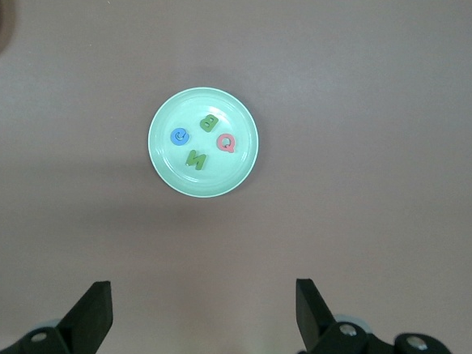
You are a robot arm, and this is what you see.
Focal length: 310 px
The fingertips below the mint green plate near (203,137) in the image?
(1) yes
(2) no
1

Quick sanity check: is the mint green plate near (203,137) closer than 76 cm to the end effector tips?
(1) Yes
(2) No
1

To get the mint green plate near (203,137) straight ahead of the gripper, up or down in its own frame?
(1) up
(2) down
1

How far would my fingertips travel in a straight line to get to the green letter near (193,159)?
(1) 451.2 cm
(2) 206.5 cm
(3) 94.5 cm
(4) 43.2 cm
4

